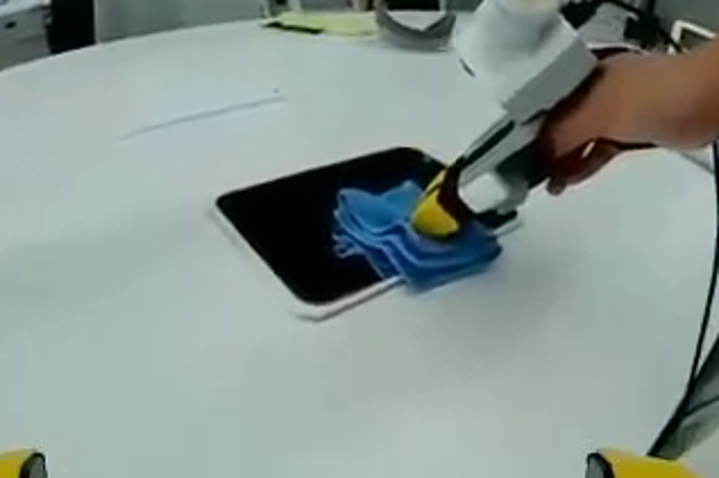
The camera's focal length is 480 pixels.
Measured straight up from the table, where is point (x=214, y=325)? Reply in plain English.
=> Its height is 0.0 cm.
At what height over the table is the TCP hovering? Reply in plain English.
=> The tips are 11.2 cm up.
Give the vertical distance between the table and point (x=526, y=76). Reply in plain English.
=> Its height is 16.2 cm.
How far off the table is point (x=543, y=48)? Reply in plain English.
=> Its height is 18.0 cm.
